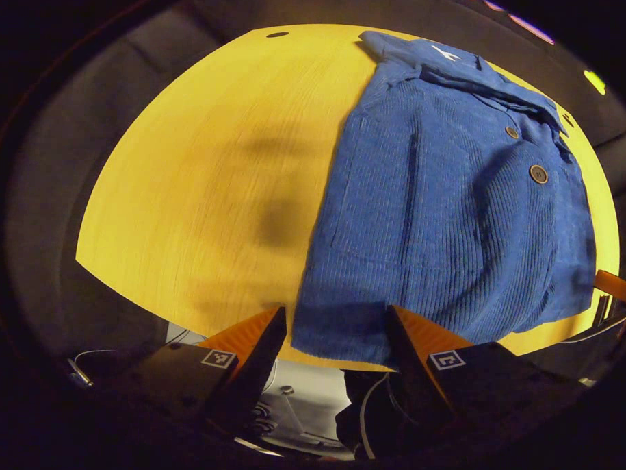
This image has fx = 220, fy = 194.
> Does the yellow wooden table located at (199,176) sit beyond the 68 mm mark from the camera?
yes
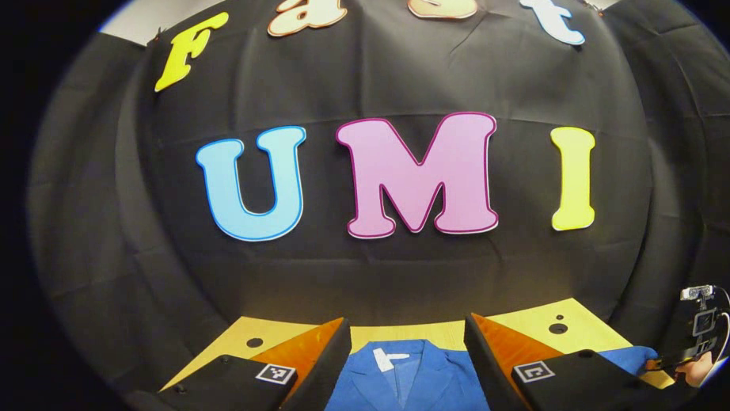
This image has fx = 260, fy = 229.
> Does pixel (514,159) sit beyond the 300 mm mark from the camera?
yes
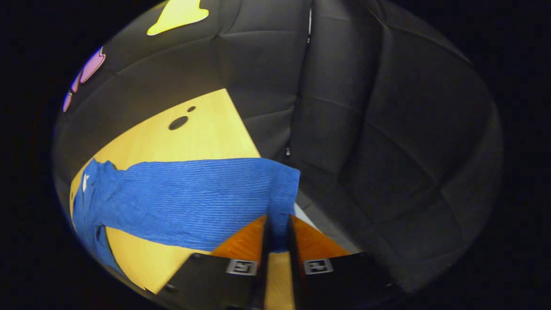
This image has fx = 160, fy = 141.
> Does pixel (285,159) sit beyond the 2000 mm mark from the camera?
no
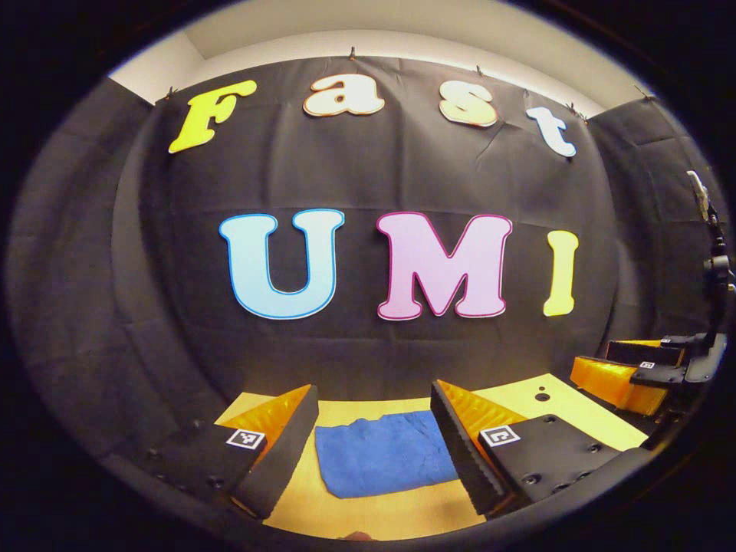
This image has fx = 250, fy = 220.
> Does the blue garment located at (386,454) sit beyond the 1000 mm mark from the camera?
no
